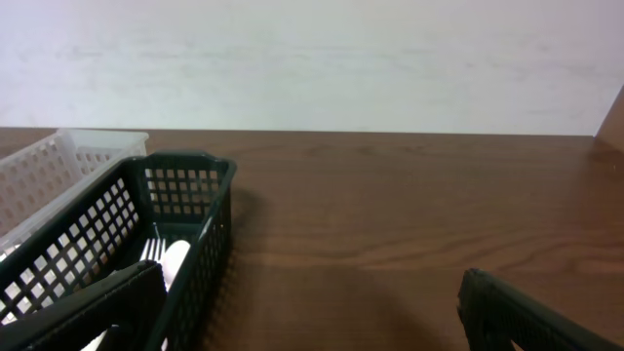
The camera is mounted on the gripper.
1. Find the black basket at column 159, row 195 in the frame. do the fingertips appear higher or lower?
In the frame, the fingertips appear lower than the black basket at column 159, row 195.
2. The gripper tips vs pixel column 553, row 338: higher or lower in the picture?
The gripper tips are higher in the picture.
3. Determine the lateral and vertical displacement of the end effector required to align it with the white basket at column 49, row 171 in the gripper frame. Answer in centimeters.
In the gripper's own frame, pointing the fingers straight at the white basket at column 49, row 171 calls for a shift of 29.8 centimeters to the left and 7.4 centimeters down.
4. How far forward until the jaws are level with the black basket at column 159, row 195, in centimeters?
Approximately 23.8 centimeters.
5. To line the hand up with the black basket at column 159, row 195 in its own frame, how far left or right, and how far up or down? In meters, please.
It's 0.169 meters to the left and 0.097 meters down.
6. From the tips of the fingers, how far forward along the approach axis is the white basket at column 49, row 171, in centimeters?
25.3 centimeters more.
